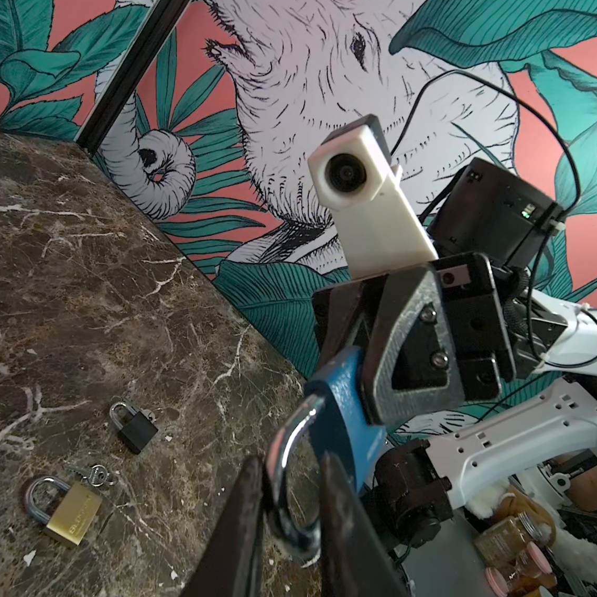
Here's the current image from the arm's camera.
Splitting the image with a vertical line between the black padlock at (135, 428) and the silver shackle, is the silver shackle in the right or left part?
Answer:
Right.
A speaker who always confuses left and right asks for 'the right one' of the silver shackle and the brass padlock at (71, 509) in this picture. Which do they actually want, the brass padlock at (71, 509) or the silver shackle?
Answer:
The brass padlock.
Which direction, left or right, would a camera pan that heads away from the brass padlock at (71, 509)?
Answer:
Right.
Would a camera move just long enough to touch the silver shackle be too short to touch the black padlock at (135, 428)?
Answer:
Yes.
